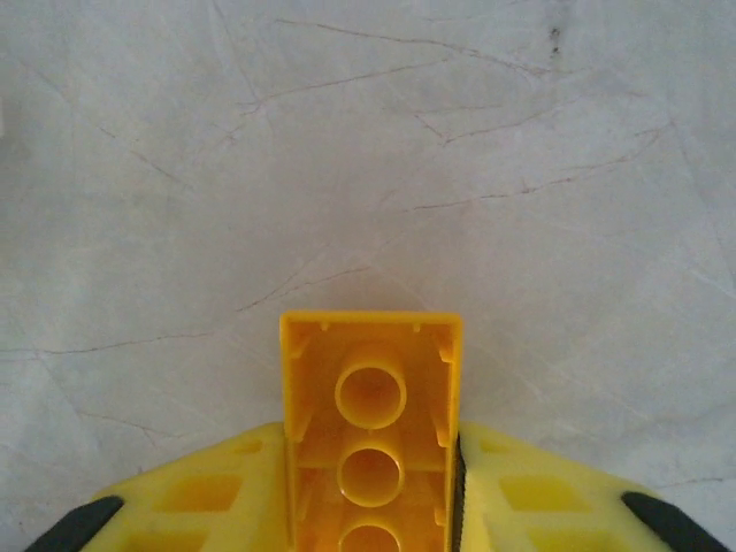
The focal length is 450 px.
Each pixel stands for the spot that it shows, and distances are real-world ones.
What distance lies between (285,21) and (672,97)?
0.080 meters

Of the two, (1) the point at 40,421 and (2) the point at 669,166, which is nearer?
(2) the point at 669,166

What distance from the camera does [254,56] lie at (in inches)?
3.71

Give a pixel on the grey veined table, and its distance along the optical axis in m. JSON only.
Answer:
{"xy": [368, 171], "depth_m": 0.097}

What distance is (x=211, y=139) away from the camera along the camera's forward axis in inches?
3.86

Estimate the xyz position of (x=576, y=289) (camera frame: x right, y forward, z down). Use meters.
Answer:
(0.046, 0.097, 0.003)

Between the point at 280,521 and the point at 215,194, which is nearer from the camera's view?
the point at 280,521

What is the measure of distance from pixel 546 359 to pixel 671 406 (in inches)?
1.17

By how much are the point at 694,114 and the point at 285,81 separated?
0.083 meters

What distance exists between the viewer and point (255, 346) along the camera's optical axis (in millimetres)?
105

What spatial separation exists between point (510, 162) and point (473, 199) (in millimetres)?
11

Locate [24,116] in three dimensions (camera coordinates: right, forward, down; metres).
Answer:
(-0.076, 0.100, -0.036)

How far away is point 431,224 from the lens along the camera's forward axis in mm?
97

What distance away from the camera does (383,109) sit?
0.309 feet

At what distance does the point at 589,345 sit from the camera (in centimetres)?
9.9

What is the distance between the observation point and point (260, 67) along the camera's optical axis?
95mm

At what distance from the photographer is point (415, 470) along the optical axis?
0.083 meters
